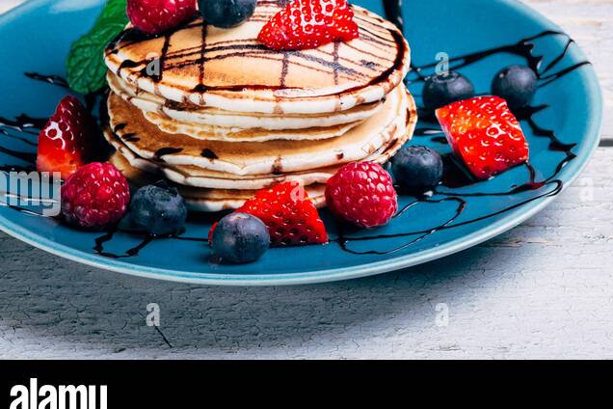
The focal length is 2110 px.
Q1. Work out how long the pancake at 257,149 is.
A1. 8.6 cm

